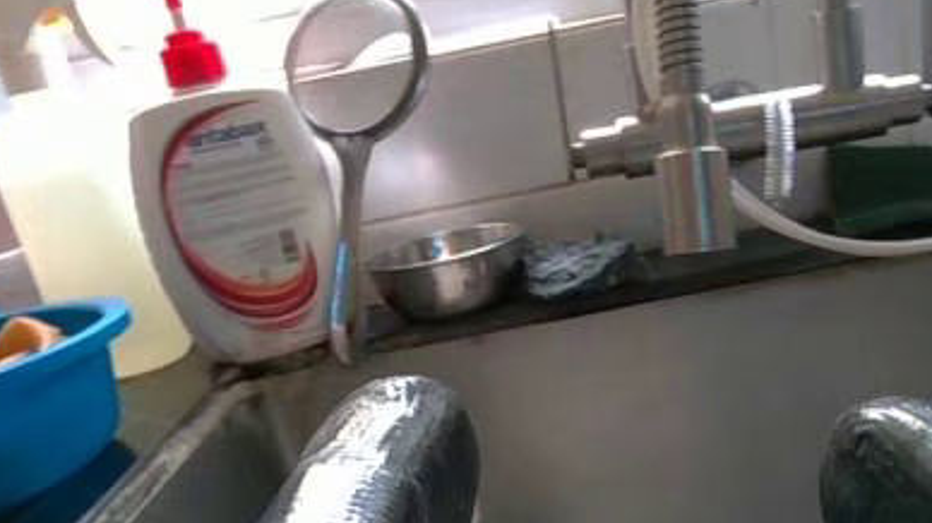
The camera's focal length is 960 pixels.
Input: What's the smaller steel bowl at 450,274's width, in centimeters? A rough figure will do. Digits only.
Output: 8
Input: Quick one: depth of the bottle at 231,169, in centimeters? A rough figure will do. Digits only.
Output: 47
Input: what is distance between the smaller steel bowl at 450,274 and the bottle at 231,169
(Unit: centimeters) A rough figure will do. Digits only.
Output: 12
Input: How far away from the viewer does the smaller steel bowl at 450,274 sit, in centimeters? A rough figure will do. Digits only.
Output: 49
